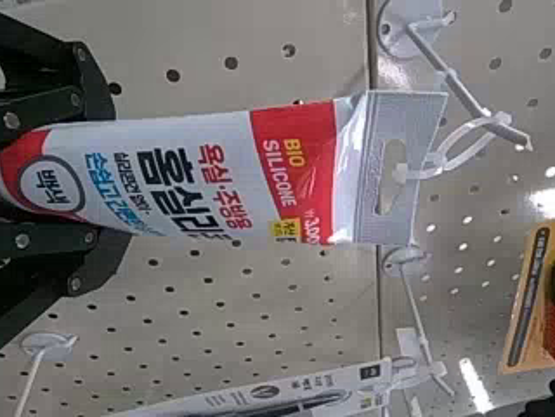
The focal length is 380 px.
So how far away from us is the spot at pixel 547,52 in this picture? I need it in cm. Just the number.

20.2

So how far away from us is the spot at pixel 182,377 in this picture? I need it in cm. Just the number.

35.6

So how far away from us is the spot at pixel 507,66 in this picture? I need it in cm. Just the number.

20.4

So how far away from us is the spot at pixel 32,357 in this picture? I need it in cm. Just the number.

31.0

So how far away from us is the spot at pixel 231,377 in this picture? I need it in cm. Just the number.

36.7

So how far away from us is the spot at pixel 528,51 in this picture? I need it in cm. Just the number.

20.0

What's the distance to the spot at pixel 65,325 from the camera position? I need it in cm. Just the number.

29.1

